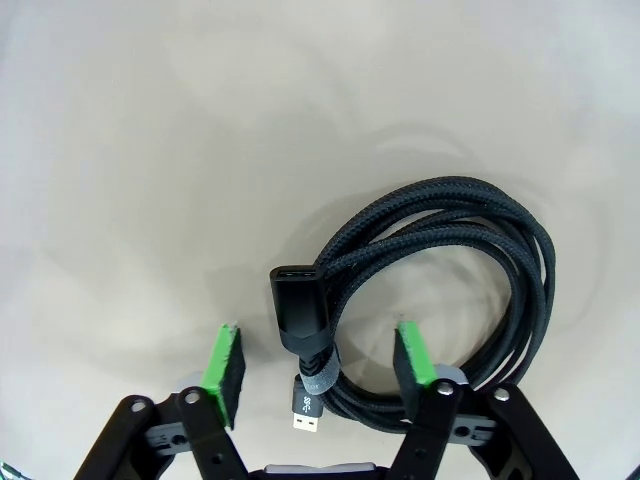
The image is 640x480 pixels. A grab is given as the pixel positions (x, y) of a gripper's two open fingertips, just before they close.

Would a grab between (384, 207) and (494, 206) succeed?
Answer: No

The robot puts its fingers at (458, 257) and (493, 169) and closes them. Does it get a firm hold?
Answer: Yes

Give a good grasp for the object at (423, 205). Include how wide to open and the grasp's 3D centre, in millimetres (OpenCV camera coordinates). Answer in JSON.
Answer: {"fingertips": [[444, 264], [482, 150]], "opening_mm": 49, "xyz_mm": [59, -15, 137]}

